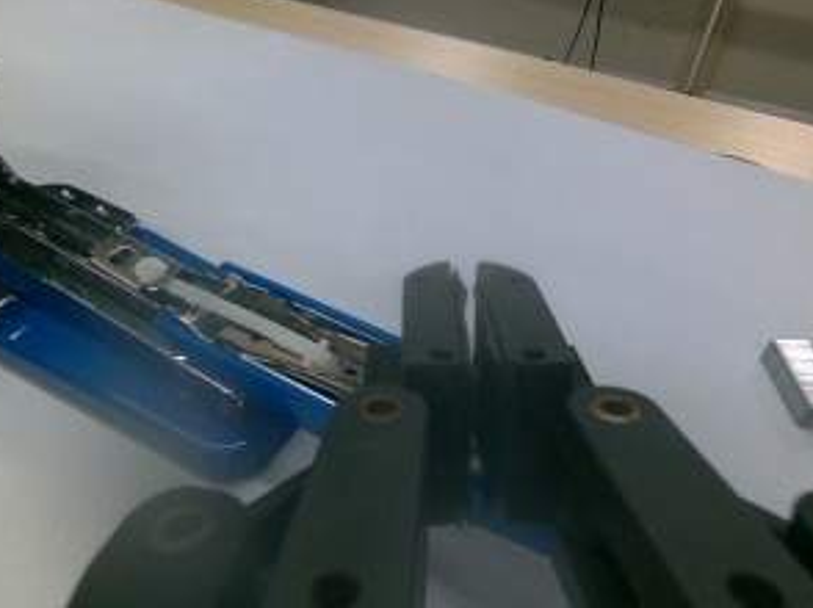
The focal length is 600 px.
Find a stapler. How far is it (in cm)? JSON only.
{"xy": [211, 360], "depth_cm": 13.7}
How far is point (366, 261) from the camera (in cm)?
20.4
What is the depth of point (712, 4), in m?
1.17
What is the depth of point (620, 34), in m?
1.27
